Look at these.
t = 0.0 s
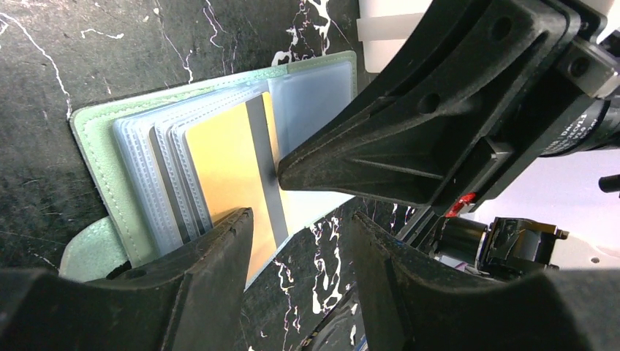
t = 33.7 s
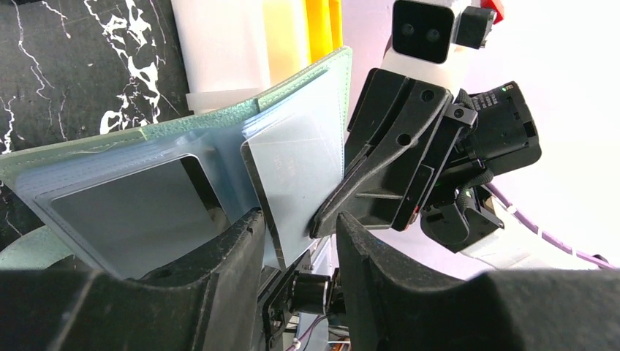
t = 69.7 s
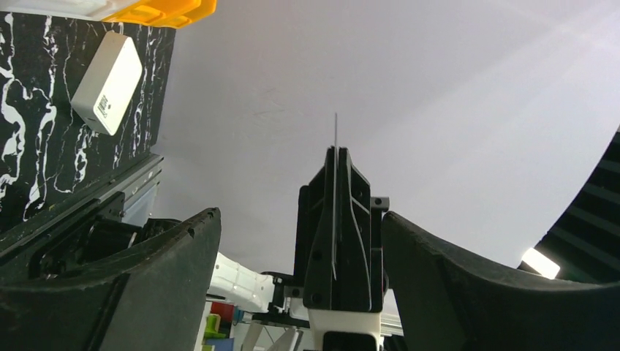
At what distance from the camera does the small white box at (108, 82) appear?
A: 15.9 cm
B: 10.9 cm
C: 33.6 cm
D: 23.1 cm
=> C: 33.6 cm
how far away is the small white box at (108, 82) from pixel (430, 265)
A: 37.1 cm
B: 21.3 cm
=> A: 37.1 cm
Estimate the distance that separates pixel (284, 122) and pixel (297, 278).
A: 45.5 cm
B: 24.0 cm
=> A: 45.5 cm
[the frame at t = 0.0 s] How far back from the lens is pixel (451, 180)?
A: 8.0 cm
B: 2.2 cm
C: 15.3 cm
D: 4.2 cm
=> C: 15.3 cm
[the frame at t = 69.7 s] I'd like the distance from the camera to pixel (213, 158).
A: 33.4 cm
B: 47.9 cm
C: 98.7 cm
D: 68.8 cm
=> D: 68.8 cm
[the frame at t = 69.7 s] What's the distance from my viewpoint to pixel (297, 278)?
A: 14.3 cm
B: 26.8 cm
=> B: 26.8 cm
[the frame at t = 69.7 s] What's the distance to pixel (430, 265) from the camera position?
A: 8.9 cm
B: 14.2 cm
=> A: 8.9 cm
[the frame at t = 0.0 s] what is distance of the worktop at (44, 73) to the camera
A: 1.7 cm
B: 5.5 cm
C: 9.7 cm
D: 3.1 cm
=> C: 9.7 cm
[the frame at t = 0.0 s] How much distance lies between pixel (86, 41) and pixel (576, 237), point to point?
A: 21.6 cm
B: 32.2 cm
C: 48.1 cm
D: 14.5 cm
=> C: 48.1 cm
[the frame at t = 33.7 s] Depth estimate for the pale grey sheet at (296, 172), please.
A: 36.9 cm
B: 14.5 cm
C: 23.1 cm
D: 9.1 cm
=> B: 14.5 cm
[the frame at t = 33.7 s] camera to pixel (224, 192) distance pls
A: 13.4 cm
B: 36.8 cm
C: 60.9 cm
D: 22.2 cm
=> A: 13.4 cm
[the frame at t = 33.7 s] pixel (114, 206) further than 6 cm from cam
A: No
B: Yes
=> B: Yes
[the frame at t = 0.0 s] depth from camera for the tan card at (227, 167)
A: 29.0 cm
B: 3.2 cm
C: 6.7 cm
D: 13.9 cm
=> D: 13.9 cm
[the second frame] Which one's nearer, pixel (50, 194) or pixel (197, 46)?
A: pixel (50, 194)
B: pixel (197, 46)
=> A: pixel (50, 194)
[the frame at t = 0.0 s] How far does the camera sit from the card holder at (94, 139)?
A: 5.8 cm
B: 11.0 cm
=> B: 11.0 cm
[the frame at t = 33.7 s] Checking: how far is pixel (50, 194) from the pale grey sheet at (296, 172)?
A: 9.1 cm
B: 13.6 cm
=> A: 9.1 cm
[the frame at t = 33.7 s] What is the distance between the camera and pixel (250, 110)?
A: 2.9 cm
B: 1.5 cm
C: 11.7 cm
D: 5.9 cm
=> C: 11.7 cm
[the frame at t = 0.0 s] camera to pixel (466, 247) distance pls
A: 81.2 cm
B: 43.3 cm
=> B: 43.3 cm
